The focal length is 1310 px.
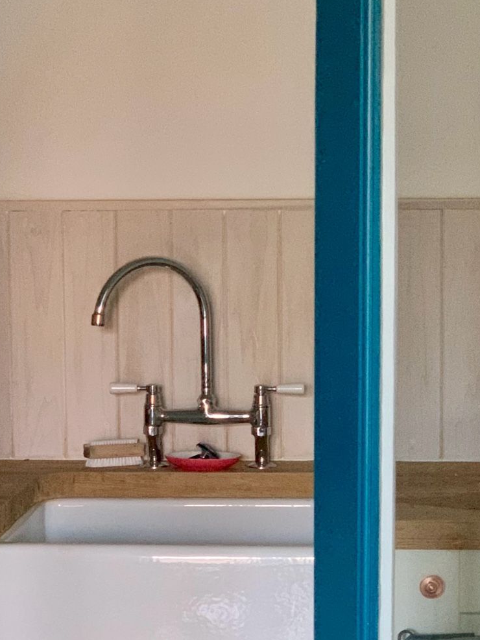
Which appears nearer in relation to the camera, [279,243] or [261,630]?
[261,630]

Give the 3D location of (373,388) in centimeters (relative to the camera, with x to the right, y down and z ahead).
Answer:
(10, 5, 98)

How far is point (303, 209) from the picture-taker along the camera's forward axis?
2.38m

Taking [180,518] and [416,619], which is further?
[180,518]

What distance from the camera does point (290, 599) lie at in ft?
5.72

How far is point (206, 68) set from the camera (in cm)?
240

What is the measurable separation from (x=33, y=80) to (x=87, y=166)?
180 millimetres

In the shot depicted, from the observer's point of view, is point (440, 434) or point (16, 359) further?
point (16, 359)

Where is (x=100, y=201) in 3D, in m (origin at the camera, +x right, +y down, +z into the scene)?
(-0.25, -0.21, 2.40)

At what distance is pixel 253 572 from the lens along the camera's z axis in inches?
68.8

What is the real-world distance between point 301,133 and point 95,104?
1.23ft

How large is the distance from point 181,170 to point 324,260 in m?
1.40

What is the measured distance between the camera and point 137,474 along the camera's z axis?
2.22 metres

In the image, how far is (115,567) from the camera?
5.77 ft

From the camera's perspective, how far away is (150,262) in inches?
91.1

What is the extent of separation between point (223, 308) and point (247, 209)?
0.18 meters

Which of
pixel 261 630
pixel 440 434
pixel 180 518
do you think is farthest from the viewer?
pixel 180 518

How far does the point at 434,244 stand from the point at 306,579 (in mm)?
878

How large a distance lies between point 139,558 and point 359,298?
2.89 ft

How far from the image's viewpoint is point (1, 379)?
7.85ft

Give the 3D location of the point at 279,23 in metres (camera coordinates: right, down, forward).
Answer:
(0.07, -0.53, 2.39)

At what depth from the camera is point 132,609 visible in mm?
1755

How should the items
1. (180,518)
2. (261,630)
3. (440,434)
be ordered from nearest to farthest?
(440,434), (261,630), (180,518)
